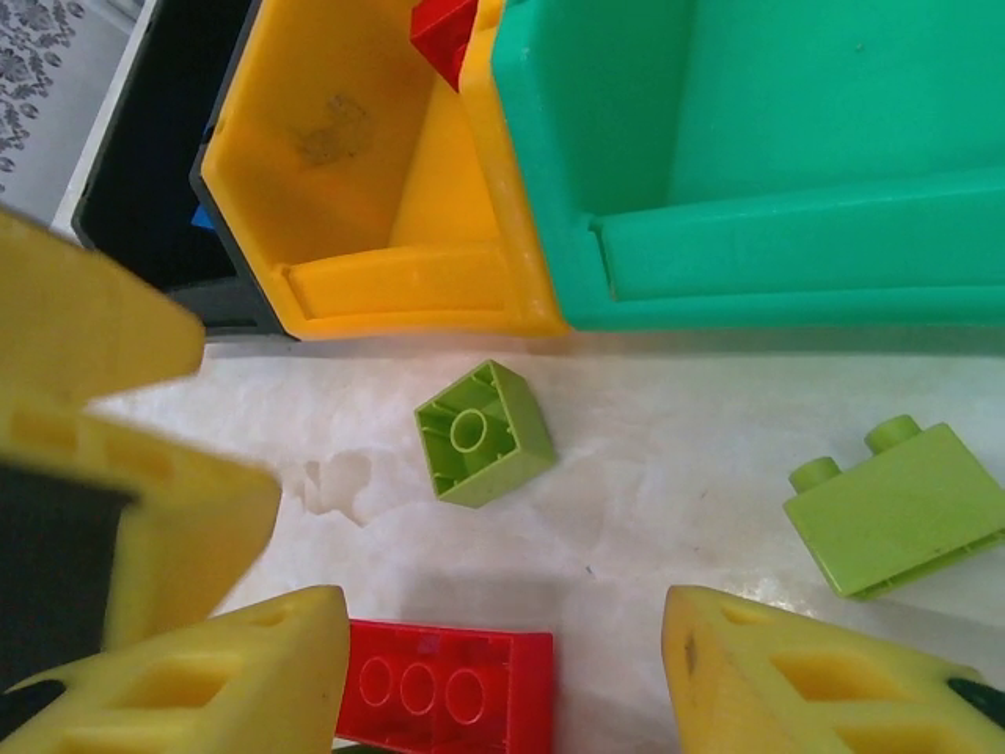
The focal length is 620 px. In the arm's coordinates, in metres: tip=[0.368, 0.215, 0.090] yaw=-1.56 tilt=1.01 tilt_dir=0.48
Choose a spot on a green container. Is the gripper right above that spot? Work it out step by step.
Green container: pixel (738, 161)
Going straight down, the gripper lands at: (689, 629)
Error right in the image ≈ 0.033 m
Error up in the image ≈ 0.126 m
Image right, in the arm's axes = (cos(yaw), sin(yaw)) = (cos(-1.56), sin(-1.56)) = (0.011, -1.000)
Image up, in the arm's axes = (-sin(yaw), cos(yaw)) = (1.000, 0.011)
Move = error right × image right + error up × image up = 0.033 × (0.011, -1.000) + 0.126 × (1.000, 0.011) = (0.126, -0.032) m
New position = tip + move = (0.368, 0.215) + (0.126, -0.032) = (0.494, 0.183) m
Length of the move = √(0.126² + (-0.032)²) = 0.130 m
Lined up (within 0.02 m)? 0.130 ≥ 0.02, so no
